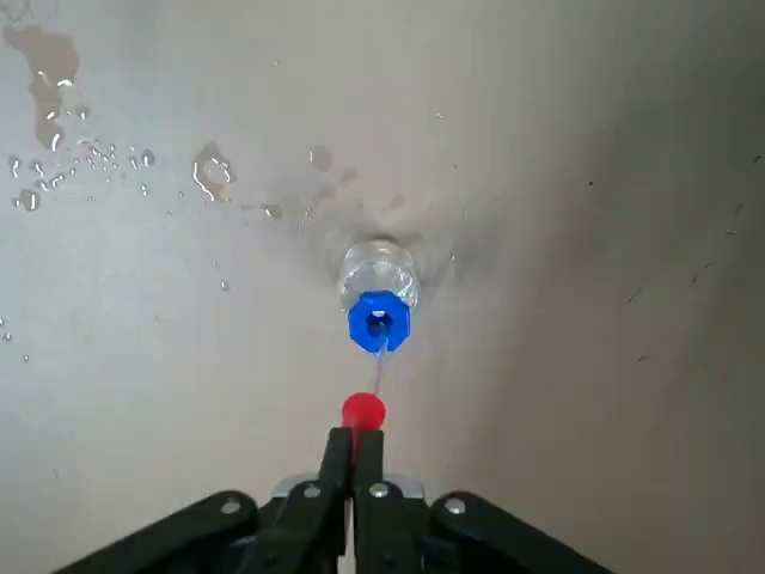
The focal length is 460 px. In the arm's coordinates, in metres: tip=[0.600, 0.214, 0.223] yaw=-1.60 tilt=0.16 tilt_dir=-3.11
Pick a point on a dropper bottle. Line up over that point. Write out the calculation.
Dropper bottle: at (377, 293)
Spot straight below the gripper: (367, 332)
Error right in the picture ≈ 0.006 m
Error up in the picture ≈ 0.021 m
Picture right, in the arm's axes = (cos(yaw), sin(yaw)) = (cos(-1.60), sin(-1.60)) = (-0.029, -1.000)
Picture up, in the arm's axes = (-sin(yaw), cos(yaw)) = (1.000, -0.029)
Move = error right · picture right + error up · picture up = 0.006 · (-0.029, -1.000) + 0.021 · (1.000, -0.029) = (0.021, -0.007) m
Target = tip + move = (0.600, 0.214) + (0.021, -0.007) = (0.621, 0.207) m
Length of the move = √(0.021² + (-0.007)²) = 0.022 m
Lined up before the move (within 0.02 m)? 0.022 ≥ 0.02, so no
